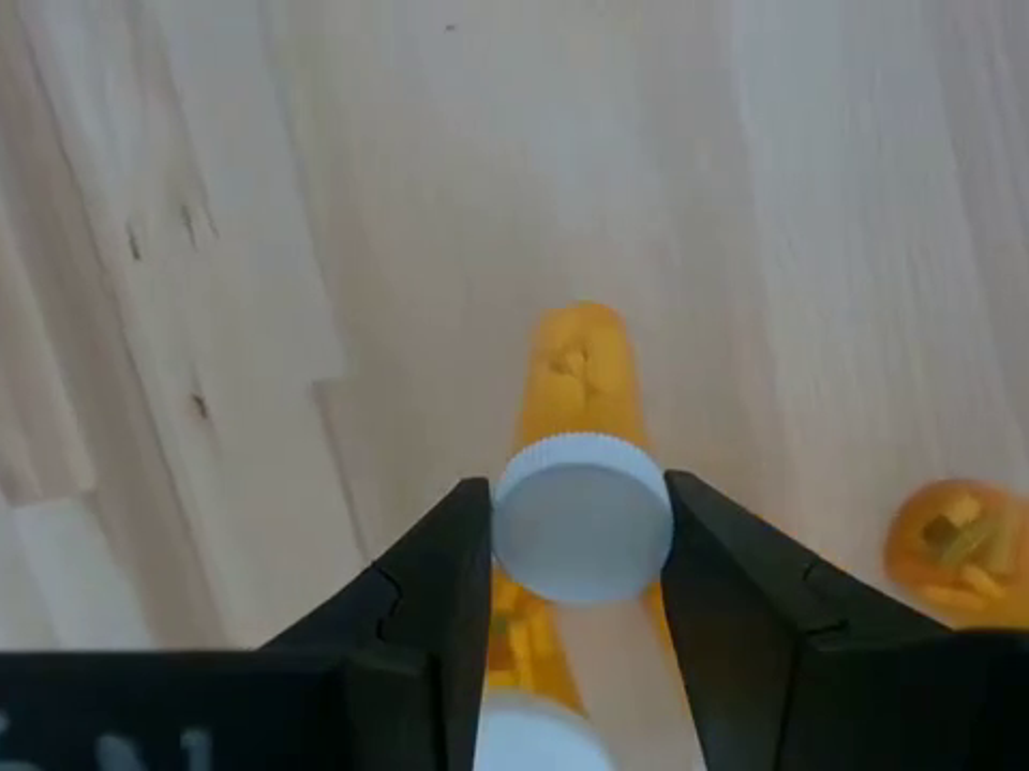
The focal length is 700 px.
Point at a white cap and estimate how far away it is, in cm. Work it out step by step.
Location: (582, 495)
Endpoints: (494, 518), (672, 518)
Span in the image = 672 − 494 = 178 px
Physical span ≈ 2.4 cm
Distance from the camera = focal length × physical span / span in the image = 700 × 2.4 / 178 = 9.4 cm
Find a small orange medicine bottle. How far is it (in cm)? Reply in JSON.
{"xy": [1000, 564], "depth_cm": 16.0}
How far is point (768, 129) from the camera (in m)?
0.167
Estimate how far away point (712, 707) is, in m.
0.082
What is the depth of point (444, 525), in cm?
8.6
